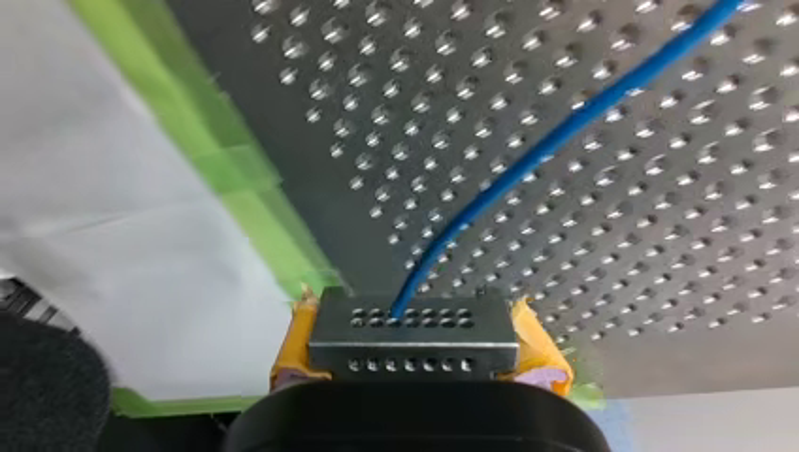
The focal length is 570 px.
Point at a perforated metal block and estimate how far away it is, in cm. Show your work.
Location: (415, 334)
Opposite edges: (312, 332), (517, 337)
Apparent size = √((517 - 312)² + (337 - 332)²) = 205 px
Physical size ≈ 4.0 cm
Depth = focal length × physical size / apparent size = 570 × 4.0 / 205 = 11.1 cm
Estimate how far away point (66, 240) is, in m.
0.379
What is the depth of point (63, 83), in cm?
27.4
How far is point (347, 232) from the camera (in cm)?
30.4
